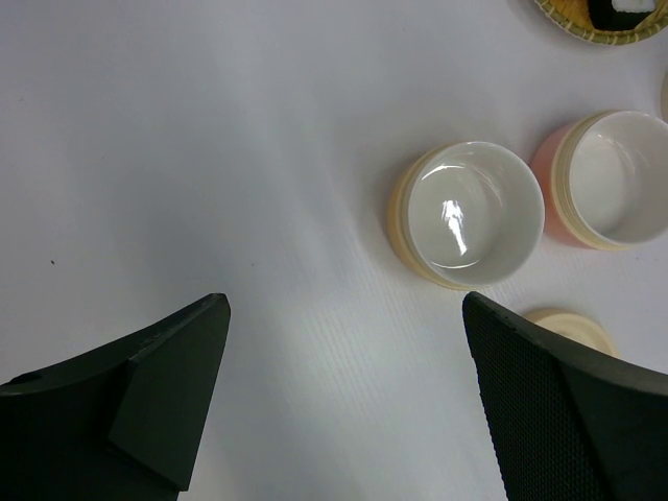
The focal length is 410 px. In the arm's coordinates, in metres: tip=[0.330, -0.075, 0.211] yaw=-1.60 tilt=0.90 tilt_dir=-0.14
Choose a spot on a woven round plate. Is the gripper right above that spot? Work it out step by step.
Woven round plate: at (569, 15)
Spot straight below the gripper: (313, 279)
Error right in the picture ≈ 0.221 m
Error up in the picture ≈ 0.228 m
Picture right, in the arm's axes = (cos(yaw), sin(yaw)) = (cos(-1.60), sin(-1.60)) = (-0.029, -1.000)
Picture up, in the arm's axes = (-sin(yaw), cos(yaw)) = (1.000, -0.029)
Move = error right × picture right + error up × picture up = 0.221 × (-0.029, -1.000) + 0.228 × (1.000, -0.029) = (0.222, -0.228) m
Target = tip + move = (0.330, -0.075) + (0.222, -0.228) = (0.552, -0.303) m
Distance to move = √(0.222² + (-0.228)²) = 0.318 m
Lined up (within 0.02 m)? 0.318 ≥ 0.02, so no
